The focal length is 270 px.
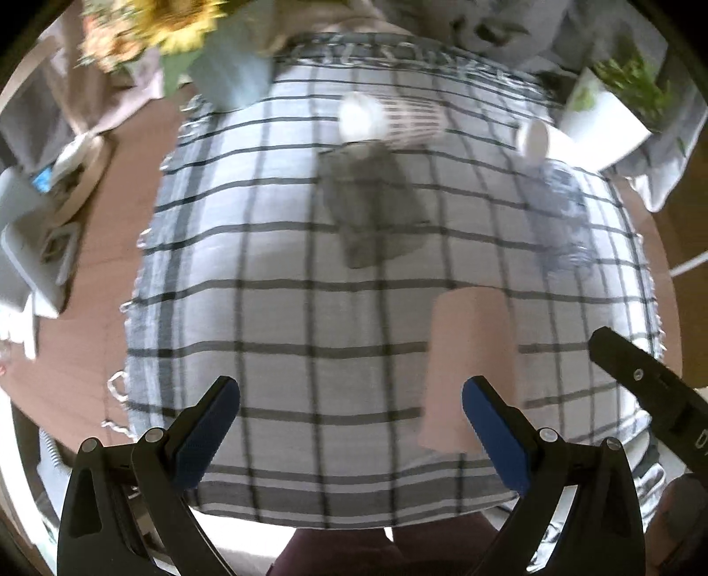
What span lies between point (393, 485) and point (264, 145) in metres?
0.36

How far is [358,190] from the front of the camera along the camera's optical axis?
243 millimetres

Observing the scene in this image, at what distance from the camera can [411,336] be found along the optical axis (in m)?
0.21

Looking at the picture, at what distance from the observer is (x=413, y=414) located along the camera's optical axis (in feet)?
0.65

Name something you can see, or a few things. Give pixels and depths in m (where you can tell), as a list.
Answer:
- pink cup (467, 368)
- round wooden table (124, 248): 0.231 m
- checked cloth (288, 310): 0.216 m

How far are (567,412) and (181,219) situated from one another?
17.53 inches

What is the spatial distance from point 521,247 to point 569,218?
0.07 meters

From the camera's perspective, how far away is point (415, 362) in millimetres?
208

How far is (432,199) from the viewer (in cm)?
24.5

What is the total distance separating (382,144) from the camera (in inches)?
7.83

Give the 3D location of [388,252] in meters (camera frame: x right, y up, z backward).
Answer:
(0.033, 0.041, -0.230)

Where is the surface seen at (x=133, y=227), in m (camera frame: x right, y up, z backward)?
(-0.257, 0.087, -0.238)

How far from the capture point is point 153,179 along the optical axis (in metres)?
0.25

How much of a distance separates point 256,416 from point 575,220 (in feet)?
1.06

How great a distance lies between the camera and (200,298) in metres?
0.21

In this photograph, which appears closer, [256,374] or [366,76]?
[256,374]

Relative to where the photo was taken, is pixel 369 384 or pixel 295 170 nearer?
pixel 369 384

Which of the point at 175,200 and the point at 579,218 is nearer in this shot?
the point at 579,218
